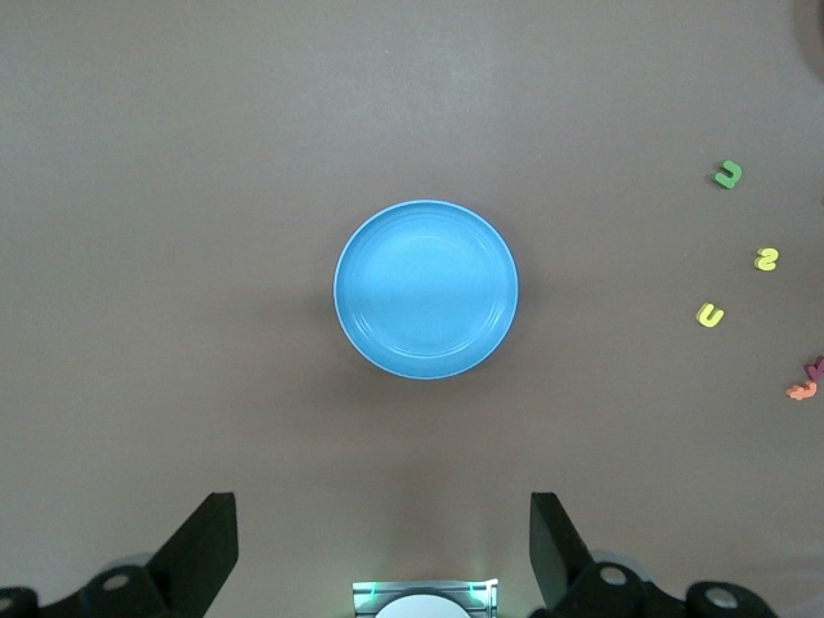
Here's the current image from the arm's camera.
1. Am I right that the blue plate at <425, 276> is wider than 31 centimeters?
no
2. I want to know how far the blue plate at <425, 276> is from the camera.
54.9 centimeters
